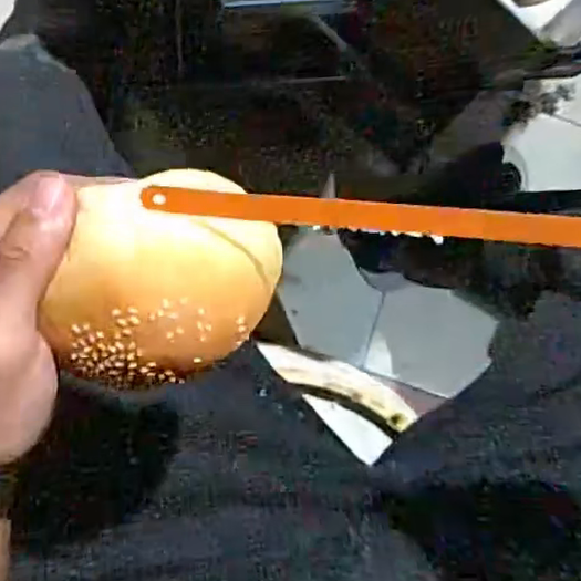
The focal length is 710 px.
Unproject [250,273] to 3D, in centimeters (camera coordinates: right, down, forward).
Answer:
(-1.5, -0.7, 25.0)

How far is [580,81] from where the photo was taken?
3.309 ft

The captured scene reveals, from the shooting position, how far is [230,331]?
25.3 cm

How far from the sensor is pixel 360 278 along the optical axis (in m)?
0.941

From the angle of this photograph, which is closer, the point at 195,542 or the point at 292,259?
the point at 195,542

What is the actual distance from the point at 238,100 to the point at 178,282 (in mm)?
345

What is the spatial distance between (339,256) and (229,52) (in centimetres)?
44.6

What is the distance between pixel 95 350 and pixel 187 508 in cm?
24.3

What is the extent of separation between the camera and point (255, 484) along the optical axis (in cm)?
46.7

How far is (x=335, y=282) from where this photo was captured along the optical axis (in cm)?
94.5

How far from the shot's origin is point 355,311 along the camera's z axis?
0.947m

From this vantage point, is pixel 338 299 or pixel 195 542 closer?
pixel 195 542

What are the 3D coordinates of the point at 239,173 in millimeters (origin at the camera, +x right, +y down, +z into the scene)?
(-43, -96, 563)

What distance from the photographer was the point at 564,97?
1.006m

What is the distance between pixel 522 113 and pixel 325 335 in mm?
400

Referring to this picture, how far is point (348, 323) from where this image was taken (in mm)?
951

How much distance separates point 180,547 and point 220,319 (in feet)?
0.823

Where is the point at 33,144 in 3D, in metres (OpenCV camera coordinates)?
(-0.181, -0.103, 0.469)

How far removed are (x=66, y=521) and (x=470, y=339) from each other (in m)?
0.591

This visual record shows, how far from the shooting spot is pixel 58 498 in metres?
0.426
